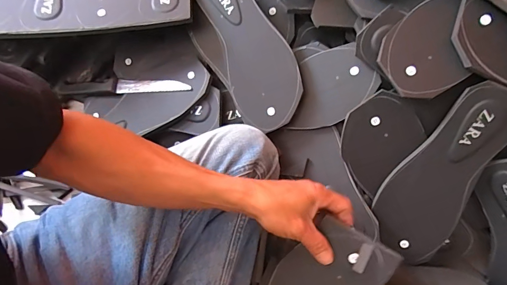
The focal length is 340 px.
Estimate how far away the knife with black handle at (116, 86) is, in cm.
55.3
